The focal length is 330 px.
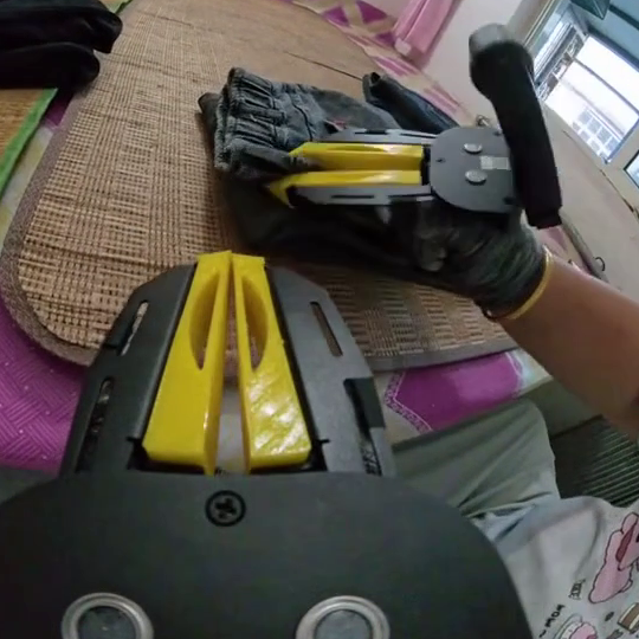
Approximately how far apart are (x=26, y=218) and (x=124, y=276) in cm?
8.6

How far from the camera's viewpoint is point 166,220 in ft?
0.747

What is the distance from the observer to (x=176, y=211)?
0.237m

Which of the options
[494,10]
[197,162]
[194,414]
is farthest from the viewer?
[494,10]

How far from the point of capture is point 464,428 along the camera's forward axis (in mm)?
309

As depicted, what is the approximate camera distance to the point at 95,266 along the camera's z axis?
0.589 ft

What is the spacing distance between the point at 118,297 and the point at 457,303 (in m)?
0.339

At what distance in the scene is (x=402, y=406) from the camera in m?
0.277

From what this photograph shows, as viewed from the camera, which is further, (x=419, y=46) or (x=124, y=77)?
(x=419, y=46)

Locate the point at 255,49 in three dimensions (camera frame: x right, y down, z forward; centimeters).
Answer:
(-10.5, -54.2, 52.0)

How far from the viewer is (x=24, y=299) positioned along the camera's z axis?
0.468 ft

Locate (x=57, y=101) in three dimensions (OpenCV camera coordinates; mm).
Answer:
(-267, -222, 221)

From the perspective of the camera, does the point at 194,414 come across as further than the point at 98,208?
No

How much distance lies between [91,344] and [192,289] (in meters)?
0.111

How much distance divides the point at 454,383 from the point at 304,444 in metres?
0.285

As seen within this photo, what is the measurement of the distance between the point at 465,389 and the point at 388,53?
1.640 metres

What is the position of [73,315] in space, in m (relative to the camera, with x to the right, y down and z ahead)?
(-0.140, 0.003, 0.159)

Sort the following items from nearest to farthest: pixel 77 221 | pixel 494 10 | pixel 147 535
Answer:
1. pixel 147 535
2. pixel 77 221
3. pixel 494 10

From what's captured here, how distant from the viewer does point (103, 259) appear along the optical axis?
185mm

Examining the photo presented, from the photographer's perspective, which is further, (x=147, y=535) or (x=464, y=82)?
(x=464, y=82)

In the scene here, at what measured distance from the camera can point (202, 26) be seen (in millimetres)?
485

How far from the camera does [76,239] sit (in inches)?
7.03

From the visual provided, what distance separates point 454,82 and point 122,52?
1.548 metres
